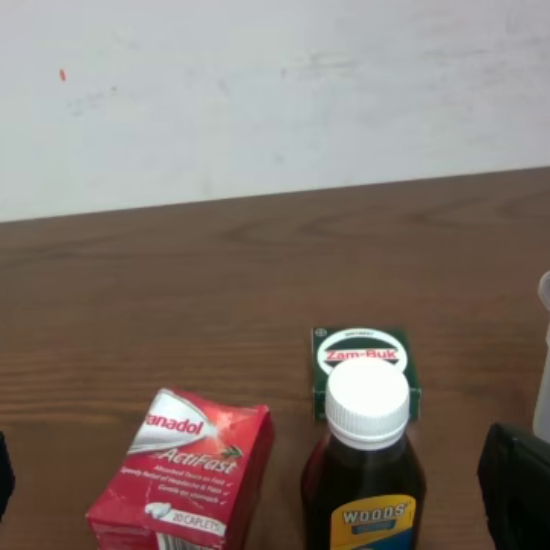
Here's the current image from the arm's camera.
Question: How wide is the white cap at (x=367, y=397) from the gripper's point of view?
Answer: 2.9 cm.

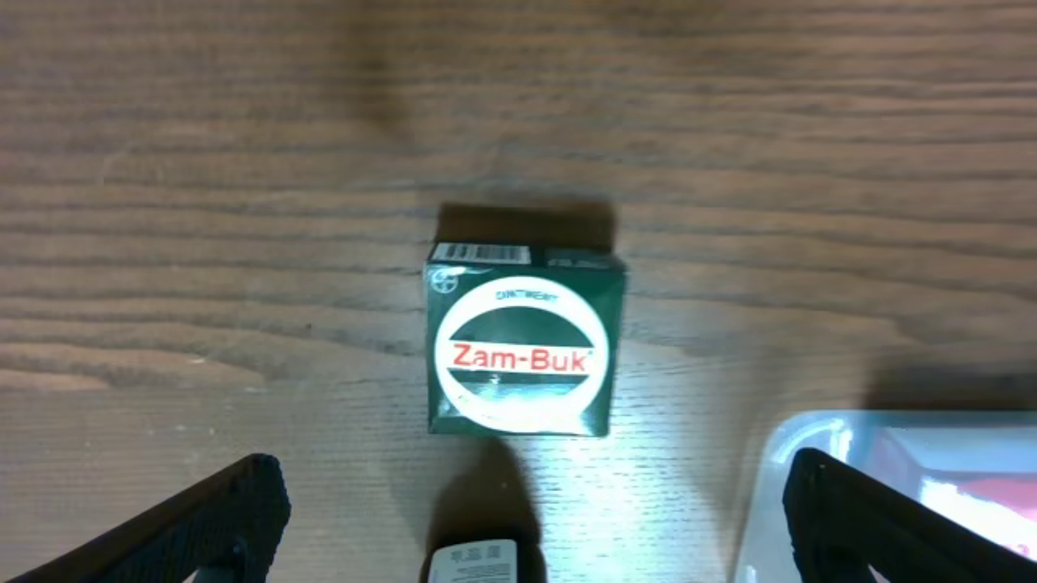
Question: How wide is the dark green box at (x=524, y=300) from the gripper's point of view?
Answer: 6.0 cm.

